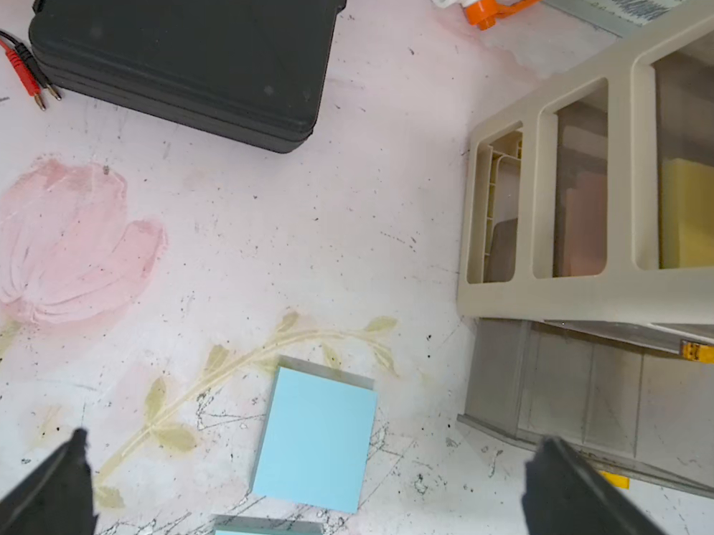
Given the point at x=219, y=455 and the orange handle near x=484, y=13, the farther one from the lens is the orange handle near x=484, y=13.
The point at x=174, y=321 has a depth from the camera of 33.4cm.
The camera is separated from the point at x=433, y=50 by 43.3cm.
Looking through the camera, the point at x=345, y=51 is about 39.9cm away.
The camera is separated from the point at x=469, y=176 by 42.1cm.
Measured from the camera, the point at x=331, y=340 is 37.7cm away.
